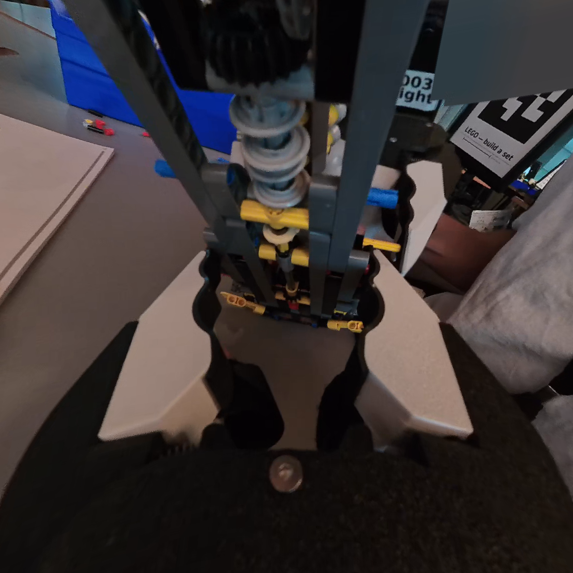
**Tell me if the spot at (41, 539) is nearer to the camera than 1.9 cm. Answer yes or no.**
no

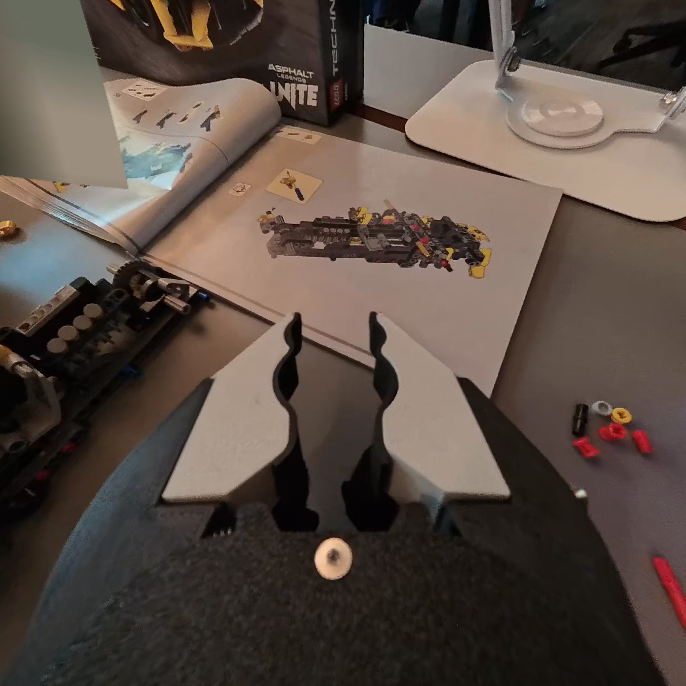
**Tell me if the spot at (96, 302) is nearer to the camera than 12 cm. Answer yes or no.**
no

